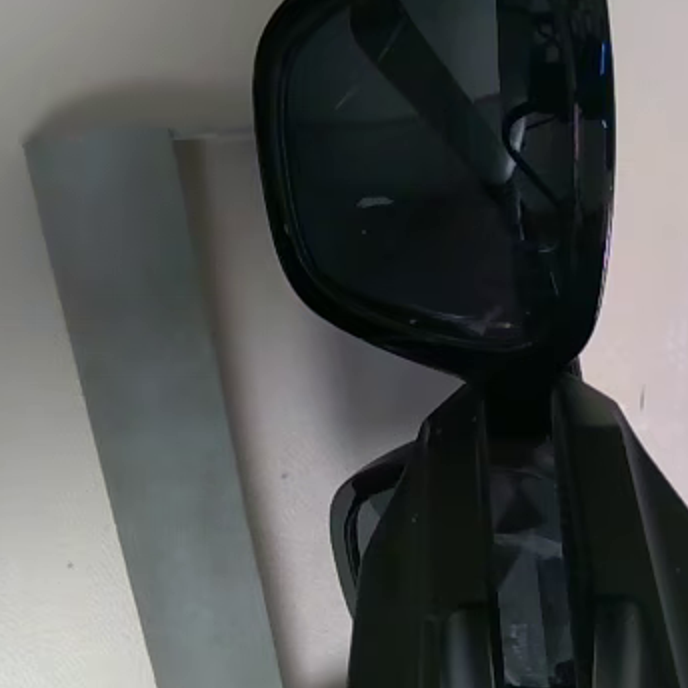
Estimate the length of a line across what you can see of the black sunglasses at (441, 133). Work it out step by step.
Physical size ≈ 5.4 cm
Edge pixels: (255, 133), (615, 133)
Apparent size = 615 - 255 = 360 px
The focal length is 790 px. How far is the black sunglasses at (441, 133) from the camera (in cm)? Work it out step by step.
Depth = focal length × physical size / apparent size = 790 × 5.4 / 360 = 11.8 cm
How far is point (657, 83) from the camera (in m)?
0.26
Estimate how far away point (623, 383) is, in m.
0.26
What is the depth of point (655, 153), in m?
0.26
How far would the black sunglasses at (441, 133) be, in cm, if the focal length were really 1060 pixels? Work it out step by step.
Depth = focal length × physical size / apparent size = 1060 × 5.4 / 360 = 15.9 cm
